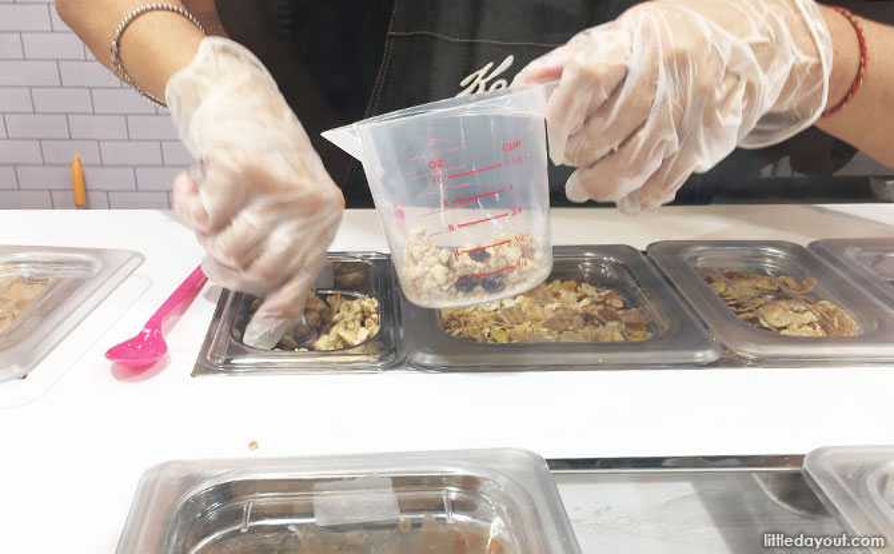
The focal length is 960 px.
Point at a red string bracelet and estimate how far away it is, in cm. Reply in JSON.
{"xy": [861, 60], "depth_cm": 59.5}
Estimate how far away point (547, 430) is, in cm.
48.1
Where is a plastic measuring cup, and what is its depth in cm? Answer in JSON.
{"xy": [462, 194], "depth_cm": 49.1}
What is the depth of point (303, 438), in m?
0.474
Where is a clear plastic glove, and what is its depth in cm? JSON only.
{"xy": [251, 184], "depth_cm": 51.0}
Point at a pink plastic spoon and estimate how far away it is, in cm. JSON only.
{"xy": [152, 329], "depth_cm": 54.1}
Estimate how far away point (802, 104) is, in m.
0.585
